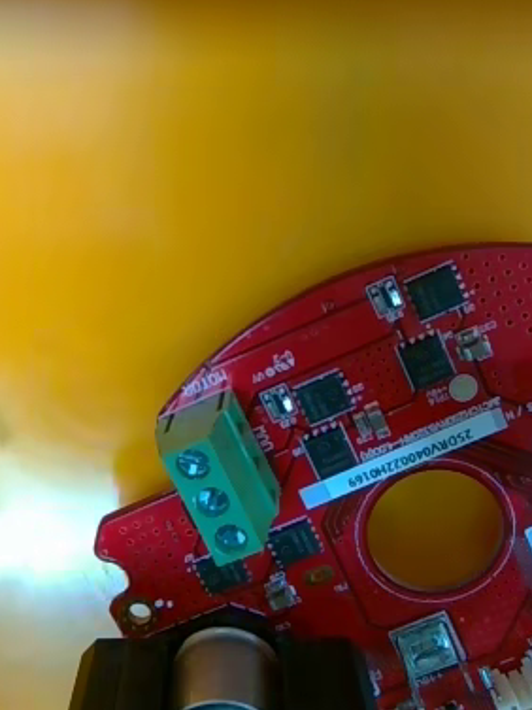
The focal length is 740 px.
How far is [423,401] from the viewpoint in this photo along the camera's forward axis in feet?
0.333

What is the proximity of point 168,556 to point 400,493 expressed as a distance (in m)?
0.035

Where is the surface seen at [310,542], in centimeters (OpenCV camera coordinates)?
(0.6, 2.7, 10.9)

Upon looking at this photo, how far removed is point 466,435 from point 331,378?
0.067 ft

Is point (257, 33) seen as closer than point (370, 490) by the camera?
Yes

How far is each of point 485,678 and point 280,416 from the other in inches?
2.09

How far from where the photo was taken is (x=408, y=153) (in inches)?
3.59

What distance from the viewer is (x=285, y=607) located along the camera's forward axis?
11.3 centimetres

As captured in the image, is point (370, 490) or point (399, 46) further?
point (370, 490)

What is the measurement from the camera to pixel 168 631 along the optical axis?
0.374ft

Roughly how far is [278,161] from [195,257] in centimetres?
1.6

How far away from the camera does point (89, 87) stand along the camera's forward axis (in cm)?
8.4

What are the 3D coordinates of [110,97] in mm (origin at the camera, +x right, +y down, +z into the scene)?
(-18, -30, 85)

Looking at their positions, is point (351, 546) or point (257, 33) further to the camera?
point (351, 546)

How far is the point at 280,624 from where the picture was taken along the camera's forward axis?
0.114 meters

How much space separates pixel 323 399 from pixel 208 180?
0.033 meters

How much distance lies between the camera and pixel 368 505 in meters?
0.107

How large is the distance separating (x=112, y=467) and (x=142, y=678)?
0.029 m

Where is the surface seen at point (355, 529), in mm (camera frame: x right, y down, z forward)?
(13, 25, 109)

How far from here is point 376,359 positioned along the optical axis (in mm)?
99

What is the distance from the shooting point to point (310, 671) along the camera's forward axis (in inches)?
4.05
